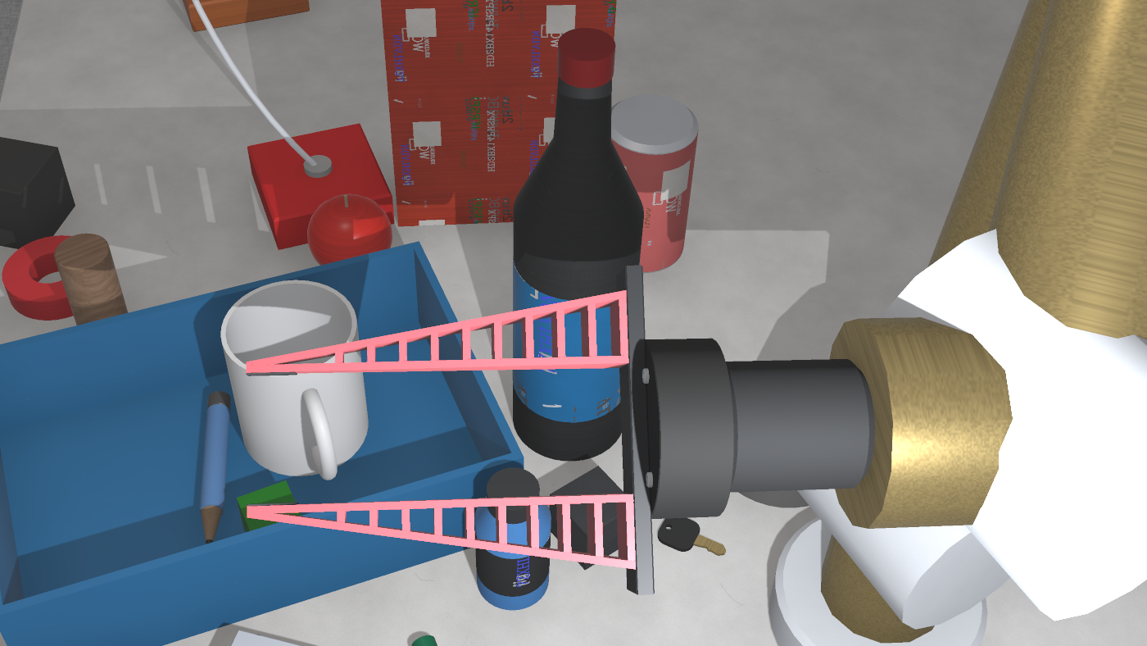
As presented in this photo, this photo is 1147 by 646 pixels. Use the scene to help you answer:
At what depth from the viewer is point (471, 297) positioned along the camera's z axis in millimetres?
1006

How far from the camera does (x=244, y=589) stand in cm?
79.2

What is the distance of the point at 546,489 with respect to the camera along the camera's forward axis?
2.910 feet

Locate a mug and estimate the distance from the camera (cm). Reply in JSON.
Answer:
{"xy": [302, 398], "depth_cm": 82.8}

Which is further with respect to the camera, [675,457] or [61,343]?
[61,343]

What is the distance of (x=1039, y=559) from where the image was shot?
434mm

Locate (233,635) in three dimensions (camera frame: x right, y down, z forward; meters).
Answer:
(-0.199, 0.184, 0.806)

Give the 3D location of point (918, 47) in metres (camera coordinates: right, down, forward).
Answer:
(0.313, -0.251, 1.247)

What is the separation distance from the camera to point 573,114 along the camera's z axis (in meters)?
0.729

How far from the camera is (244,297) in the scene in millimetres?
859

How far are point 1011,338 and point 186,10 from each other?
38.29 inches

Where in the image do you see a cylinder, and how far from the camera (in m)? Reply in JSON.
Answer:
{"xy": [89, 278], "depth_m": 0.901}

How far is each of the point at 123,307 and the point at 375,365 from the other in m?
0.549

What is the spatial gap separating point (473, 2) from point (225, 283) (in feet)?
0.915

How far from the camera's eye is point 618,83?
1.194 metres

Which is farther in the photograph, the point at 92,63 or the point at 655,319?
the point at 92,63

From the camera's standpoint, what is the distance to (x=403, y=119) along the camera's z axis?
0.982 m

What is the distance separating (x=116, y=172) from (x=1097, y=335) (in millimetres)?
845
